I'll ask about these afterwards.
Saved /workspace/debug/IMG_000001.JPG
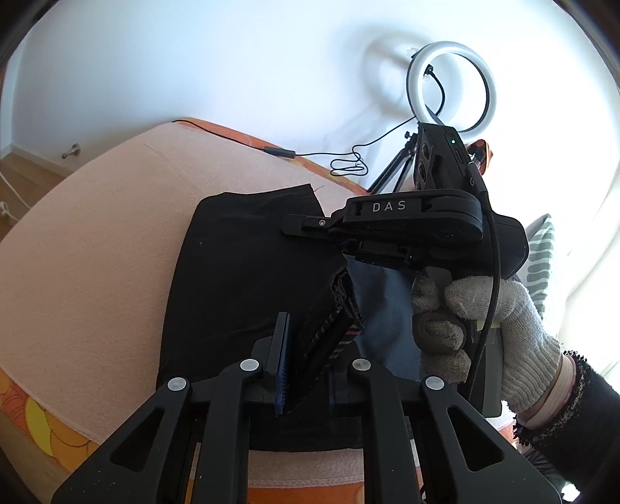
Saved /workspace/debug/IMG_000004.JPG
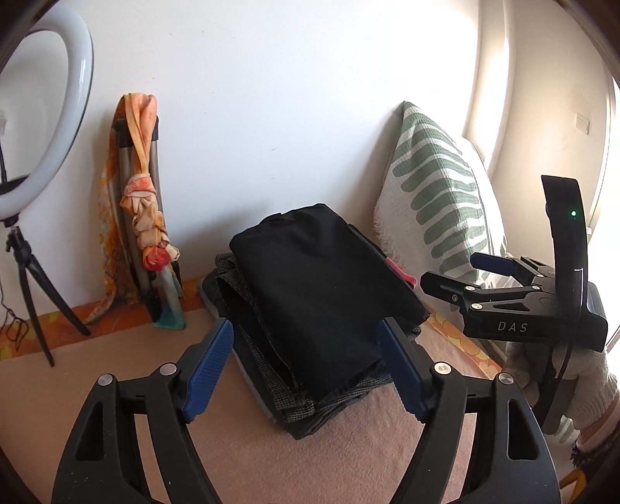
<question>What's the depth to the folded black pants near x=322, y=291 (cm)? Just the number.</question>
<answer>26.0</answer>
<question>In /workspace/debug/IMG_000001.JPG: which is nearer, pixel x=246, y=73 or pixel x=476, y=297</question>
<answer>pixel x=476, y=297</answer>
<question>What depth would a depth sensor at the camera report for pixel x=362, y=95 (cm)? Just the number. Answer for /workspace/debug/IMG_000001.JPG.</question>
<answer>44.4</answer>
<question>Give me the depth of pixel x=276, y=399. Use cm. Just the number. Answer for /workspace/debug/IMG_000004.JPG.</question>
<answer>19.9</answer>
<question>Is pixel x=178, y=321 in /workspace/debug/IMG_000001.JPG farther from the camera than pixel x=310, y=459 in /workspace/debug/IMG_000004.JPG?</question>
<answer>no</answer>
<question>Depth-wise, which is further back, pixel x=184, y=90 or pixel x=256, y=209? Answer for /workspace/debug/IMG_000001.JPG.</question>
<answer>pixel x=184, y=90</answer>
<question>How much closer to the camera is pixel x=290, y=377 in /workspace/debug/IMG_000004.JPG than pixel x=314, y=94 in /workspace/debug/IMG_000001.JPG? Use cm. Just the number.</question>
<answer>23.5</answer>
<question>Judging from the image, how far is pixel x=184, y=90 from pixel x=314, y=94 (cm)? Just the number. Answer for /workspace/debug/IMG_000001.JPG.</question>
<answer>31.4</answer>
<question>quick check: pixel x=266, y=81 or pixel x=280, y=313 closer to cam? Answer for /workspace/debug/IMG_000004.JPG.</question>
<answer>pixel x=280, y=313</answer>
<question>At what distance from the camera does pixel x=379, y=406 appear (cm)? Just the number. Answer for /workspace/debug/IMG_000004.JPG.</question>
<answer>26.4</answer>
